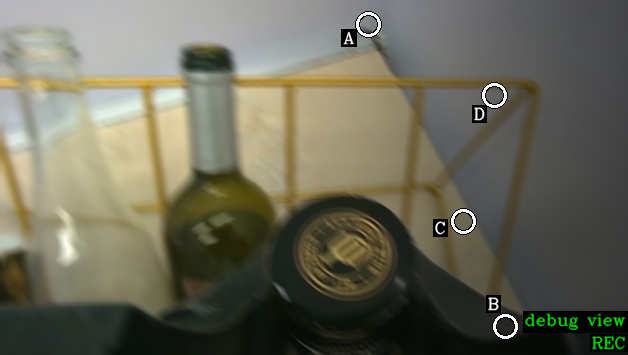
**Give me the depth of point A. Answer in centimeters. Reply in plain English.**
Roughly 56.2 cm.

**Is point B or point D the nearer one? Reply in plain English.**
That would be point B.

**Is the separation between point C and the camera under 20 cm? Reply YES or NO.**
NO

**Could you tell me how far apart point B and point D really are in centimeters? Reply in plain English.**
Looks like 39.1 cm.

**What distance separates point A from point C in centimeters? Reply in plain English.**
Estimated: 28.8 cm.

